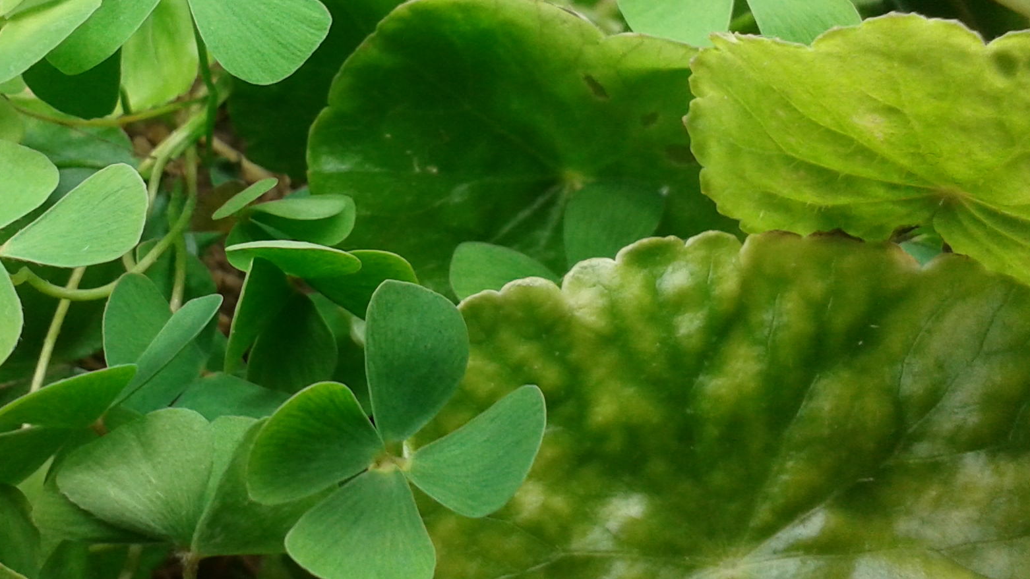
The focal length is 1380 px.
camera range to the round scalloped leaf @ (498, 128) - 181 mm
